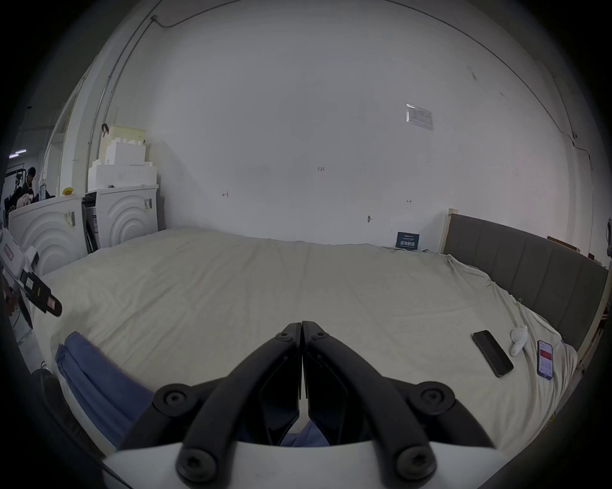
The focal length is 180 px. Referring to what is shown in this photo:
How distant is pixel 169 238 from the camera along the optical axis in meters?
0.86

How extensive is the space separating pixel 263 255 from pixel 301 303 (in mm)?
385

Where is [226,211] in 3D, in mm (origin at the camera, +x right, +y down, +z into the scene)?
(-560, -233, 1189)

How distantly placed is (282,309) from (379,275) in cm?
42.5

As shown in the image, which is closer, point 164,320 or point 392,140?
point 164,320

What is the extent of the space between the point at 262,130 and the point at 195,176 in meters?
0.60

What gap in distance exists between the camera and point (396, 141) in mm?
986

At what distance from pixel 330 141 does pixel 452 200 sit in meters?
0.99

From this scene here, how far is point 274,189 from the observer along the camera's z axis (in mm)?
1131

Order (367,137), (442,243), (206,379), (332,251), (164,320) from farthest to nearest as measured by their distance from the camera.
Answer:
1. (442,243)
2. (367,137)
3. (332,251)
4. (164,320)
5. (206,379)

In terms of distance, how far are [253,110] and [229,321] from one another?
4.160 ft

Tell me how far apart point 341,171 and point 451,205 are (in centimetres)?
87.8

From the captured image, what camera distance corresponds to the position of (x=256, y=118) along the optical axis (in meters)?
1.00

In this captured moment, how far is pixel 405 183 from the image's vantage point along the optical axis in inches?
41.58

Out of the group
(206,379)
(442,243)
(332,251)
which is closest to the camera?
(206,379)

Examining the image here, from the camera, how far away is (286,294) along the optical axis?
509mm

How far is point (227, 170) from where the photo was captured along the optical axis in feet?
3.65

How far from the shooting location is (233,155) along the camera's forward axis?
1.08 meters

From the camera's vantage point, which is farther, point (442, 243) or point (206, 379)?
point (442, 243)

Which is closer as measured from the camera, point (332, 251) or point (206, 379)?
point (206, 379)

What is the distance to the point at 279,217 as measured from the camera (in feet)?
3.86

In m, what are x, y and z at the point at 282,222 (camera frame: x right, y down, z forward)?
(-0.158, -0.151, 1.181)

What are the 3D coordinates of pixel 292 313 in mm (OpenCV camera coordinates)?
(-33, 169, 426)
